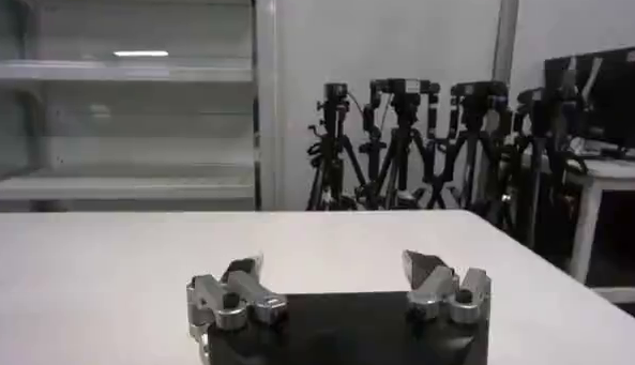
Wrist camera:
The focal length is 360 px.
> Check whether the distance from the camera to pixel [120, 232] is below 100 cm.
yes
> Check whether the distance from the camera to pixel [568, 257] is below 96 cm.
no
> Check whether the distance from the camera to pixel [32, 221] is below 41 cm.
no
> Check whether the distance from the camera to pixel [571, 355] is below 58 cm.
yes
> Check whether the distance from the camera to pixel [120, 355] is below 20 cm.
no
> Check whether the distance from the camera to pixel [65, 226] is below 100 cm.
yes
